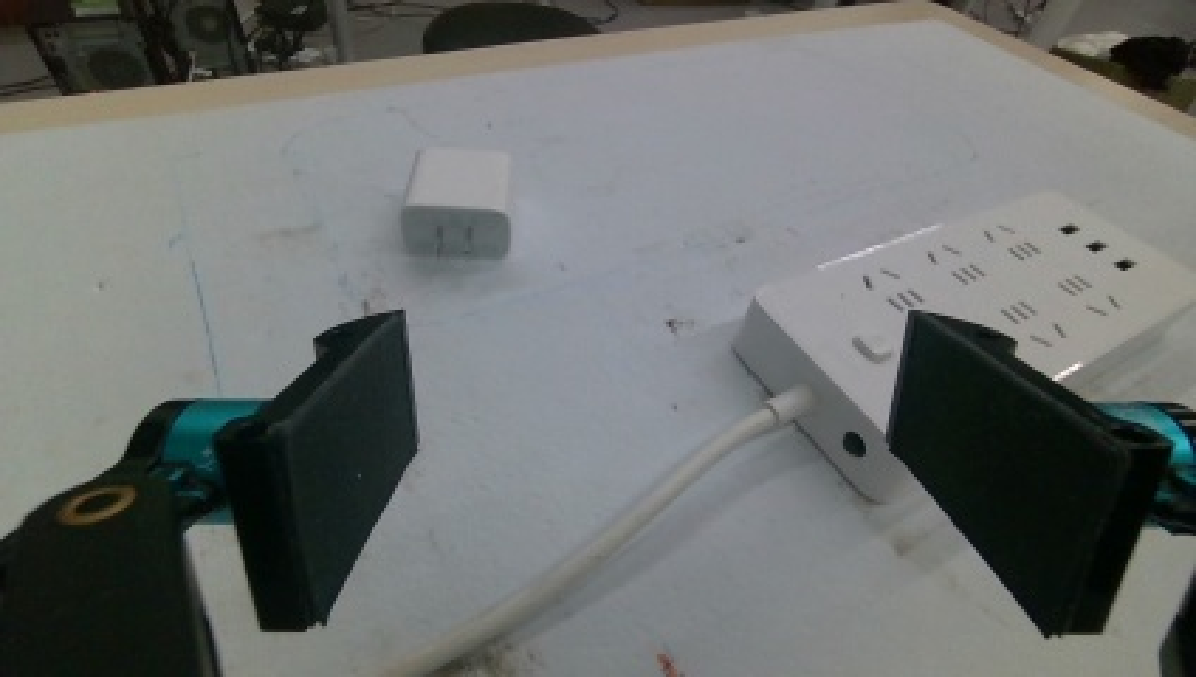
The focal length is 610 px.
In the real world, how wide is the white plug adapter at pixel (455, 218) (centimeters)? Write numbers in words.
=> four centimetres
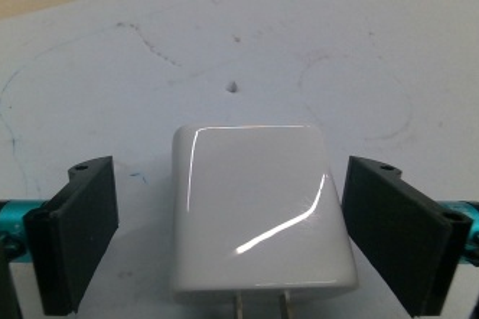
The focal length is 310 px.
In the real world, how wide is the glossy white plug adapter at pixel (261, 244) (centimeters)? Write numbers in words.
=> four centimetres
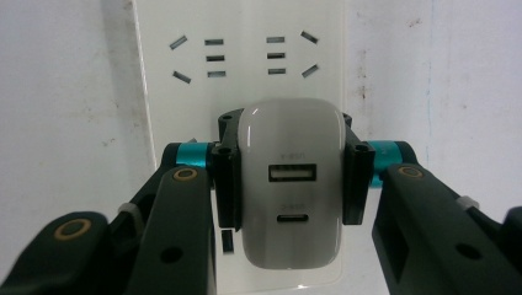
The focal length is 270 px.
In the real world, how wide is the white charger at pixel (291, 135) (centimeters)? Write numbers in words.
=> three centimetres
